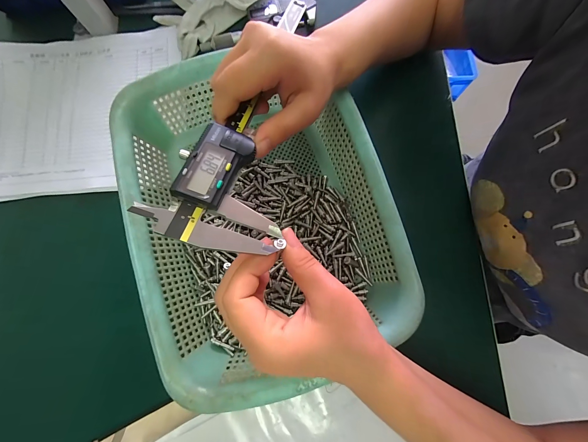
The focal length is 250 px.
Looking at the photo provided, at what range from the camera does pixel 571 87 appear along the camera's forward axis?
0.568ft

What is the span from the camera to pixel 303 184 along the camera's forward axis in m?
0.292

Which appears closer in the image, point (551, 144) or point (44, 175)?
point (551, 144)

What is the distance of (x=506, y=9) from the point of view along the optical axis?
0.638ft

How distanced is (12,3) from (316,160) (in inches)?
17.85

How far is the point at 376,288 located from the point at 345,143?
149 millimetres

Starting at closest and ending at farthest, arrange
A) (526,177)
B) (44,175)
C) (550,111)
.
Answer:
(550,111)
(526,177)
(44,175)

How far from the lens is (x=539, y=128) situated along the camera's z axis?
19.6 centimetres

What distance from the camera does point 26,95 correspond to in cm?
32.6

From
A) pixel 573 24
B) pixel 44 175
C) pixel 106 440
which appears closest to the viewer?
pixel 573 24

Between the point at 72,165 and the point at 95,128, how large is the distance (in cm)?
5.5

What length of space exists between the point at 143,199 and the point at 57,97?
23.8 cm

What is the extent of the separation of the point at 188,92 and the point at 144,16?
19.6 cm

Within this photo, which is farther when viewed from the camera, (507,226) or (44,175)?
(44,175)

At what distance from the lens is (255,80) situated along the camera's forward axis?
0.167 m

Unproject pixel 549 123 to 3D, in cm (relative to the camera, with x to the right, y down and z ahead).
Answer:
(19.0, -7.2, 18.9)

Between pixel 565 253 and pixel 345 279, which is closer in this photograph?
pixel 565 253

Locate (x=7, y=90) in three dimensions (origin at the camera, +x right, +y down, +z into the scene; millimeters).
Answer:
(-366, -167, 326)

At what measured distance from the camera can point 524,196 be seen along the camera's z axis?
0.692 feet

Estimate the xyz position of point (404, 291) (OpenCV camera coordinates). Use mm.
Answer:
(92, 59, 212)

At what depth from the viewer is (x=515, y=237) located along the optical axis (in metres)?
0.222

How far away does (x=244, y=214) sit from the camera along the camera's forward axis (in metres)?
0.161

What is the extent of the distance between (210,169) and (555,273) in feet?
0.871
